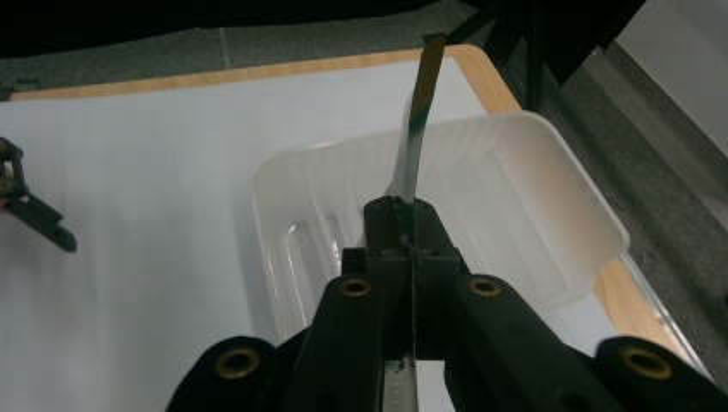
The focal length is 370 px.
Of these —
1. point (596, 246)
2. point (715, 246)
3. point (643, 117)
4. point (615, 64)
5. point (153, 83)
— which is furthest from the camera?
point (615, 64)

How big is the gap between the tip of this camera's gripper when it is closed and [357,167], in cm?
17.7

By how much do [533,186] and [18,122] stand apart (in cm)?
46.4

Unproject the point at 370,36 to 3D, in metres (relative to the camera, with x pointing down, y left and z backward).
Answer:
(-0.635, -0.025, -1.400)

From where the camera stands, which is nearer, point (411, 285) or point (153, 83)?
point (411, 285)

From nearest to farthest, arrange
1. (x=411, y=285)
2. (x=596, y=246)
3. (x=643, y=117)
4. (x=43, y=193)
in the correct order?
(x=411, y=285) → (x=596, y=246) → (x=43, y=193) → (x=643, y=117)

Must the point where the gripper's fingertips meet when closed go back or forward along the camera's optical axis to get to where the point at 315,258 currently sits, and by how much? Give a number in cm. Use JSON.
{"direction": "forward", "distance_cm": 19.7}

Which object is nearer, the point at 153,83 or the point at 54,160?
the point at 54,160

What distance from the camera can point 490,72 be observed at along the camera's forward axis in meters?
0.479

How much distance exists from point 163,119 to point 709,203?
165.3cm

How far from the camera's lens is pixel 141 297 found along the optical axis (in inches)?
11.00

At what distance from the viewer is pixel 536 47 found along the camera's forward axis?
47.30 inches

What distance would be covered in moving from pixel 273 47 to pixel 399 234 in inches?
54.15

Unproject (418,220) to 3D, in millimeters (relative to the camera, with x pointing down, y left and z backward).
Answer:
(4, -14, -96)

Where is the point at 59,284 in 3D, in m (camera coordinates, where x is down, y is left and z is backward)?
(0.059, 0.228, -0.277)

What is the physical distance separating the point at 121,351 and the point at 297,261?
0.138 m

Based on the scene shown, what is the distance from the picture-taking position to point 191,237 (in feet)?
1.006

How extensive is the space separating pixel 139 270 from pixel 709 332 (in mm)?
1411

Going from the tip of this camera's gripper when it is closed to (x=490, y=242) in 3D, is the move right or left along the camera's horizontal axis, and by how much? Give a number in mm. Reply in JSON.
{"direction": "right", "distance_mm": 98}

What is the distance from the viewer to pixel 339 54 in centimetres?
133.8

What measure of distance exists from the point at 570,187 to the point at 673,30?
5.179 feet

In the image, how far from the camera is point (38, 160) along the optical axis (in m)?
0.324

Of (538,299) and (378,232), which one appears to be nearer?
(378,232)

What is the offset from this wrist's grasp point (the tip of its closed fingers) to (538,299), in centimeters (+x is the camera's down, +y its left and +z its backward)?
(6.3, -12.1, -16.3)

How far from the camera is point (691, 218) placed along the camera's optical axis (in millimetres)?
1228

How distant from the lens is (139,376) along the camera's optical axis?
0.837 feet

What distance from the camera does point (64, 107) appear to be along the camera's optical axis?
353 mm
